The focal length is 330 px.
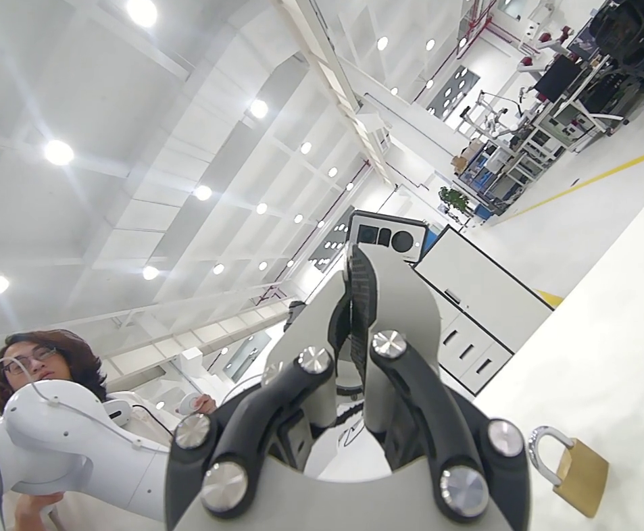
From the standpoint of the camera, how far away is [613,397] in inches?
10.39

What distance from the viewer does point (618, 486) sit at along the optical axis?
0.203 m

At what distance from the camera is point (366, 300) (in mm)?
112

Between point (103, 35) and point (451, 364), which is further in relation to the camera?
point (103, 35)

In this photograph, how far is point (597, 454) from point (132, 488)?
1.841 ft

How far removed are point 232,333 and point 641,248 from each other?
645.6 cm

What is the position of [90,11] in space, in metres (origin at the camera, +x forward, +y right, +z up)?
(2.286, -1.717, 1.879)

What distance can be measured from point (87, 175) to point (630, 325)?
3.964 meters

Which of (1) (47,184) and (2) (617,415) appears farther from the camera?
(1) (47,184)

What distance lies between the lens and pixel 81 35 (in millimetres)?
2356

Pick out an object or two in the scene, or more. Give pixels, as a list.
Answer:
- steel shackle [536,439]

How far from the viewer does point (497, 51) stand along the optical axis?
18.377 feet

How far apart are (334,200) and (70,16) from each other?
4896 millimetres

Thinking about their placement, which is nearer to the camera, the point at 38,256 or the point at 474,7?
the point at 38,256

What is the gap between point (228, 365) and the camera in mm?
6420

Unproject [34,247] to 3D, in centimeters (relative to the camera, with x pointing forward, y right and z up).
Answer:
(319.2, -287.4, 18.4)

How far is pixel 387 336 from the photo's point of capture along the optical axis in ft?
0.296

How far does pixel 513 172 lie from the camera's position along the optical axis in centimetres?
510.7
